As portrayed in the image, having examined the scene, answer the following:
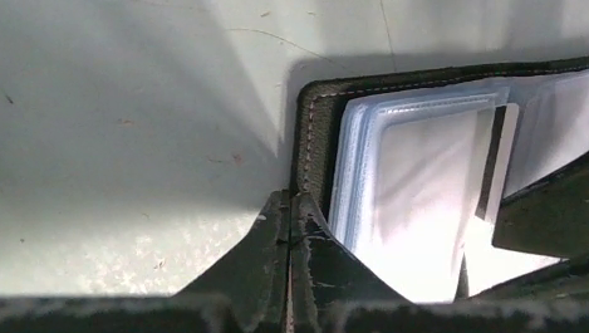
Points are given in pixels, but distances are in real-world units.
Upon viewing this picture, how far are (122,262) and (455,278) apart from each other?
12.2 cm

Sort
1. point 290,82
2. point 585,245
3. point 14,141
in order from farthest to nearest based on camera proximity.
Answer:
point 585,245 > point 290,82 > point 14,141

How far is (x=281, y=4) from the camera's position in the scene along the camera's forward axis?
0.129 meters

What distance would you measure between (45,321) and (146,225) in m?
0.103

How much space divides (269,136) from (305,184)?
0.018 meters

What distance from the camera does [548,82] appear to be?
0.187m

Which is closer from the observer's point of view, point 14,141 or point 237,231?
point 14,141

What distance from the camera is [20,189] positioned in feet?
0.377

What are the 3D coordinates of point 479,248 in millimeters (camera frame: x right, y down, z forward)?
(68, 30, 201)

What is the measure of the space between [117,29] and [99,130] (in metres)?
0.023

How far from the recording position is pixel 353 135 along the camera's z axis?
0.150 meters

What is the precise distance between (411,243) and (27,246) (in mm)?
115

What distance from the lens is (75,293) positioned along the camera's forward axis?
0.133 metres

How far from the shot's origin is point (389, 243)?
0.575 feet

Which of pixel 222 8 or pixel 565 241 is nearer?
pixel 222 8

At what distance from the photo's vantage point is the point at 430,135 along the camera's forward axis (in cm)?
16.6

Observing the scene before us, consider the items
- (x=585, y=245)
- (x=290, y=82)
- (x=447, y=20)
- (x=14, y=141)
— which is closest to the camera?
(x=14, y=141)

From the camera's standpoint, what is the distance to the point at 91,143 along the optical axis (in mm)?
119

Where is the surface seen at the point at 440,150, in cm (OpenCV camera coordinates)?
(4.6, -0.5, 17.1)

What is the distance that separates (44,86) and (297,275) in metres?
0.064

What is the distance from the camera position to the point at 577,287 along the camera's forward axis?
0.450 feet

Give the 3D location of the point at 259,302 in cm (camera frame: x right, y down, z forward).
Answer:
(-0.5, 1.9, 7.9)
